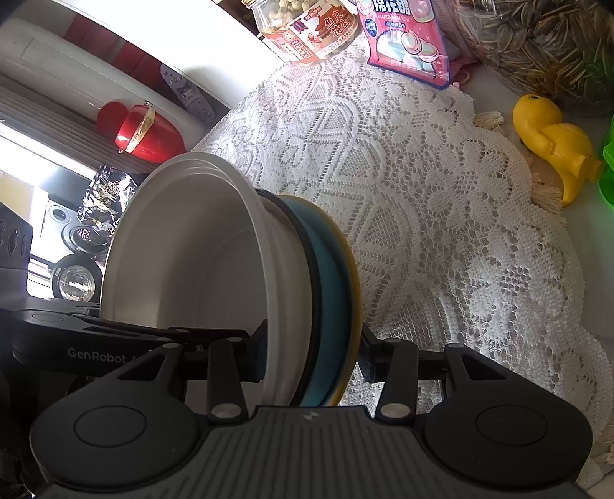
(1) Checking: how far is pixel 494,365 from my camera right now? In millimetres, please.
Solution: In this image, the depth of pixel 494,365 is roughly 67 mm.
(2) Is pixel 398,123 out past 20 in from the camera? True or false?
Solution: false
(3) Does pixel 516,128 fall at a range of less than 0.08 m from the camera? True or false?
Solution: false
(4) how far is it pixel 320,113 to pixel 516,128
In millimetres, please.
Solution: In the real scene, pixel 320,113 and pixel 516,128 are separated by 207 mm, point to point.
